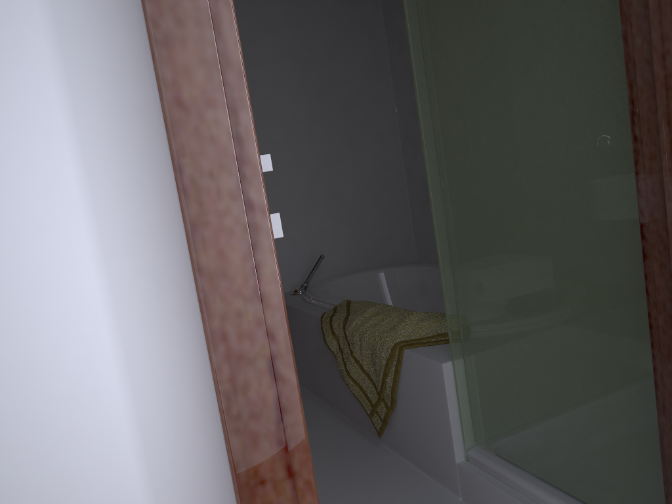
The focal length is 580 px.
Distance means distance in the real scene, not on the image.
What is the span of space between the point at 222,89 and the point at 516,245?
3.61ft

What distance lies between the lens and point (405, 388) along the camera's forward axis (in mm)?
2044

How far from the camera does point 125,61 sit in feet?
1.82

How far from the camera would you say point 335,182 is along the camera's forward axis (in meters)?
3.55

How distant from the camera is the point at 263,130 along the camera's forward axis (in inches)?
132

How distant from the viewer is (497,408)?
66.1 inches

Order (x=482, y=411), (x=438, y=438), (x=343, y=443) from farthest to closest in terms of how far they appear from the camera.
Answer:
1. (x=343, y=443)
2. (x=438, y=438)
3. (x=482, y=411)

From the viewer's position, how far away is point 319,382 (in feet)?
9.33

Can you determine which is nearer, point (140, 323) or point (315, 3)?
point (140, 323)

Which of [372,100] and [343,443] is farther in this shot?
[372,100]

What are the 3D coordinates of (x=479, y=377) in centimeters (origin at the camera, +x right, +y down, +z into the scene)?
(43, 37, 173)

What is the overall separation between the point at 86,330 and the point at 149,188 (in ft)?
0.49

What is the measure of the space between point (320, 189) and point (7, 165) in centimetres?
301

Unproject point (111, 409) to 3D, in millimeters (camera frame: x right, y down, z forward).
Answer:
(-218, 153, 566)

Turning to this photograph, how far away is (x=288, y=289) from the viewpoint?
3.45 meters

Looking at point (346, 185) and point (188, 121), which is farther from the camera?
point (346, 185)

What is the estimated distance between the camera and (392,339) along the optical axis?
6.75ft

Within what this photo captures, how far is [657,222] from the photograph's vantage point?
39.2 inches

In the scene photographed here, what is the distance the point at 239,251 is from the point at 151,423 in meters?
0.20

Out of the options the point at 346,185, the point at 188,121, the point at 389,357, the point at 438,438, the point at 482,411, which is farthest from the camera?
the point at 346,185

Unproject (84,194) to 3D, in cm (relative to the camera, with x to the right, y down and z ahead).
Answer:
(-24, -5, 55)

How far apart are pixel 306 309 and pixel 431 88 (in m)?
1.48

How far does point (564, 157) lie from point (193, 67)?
3.23 ft
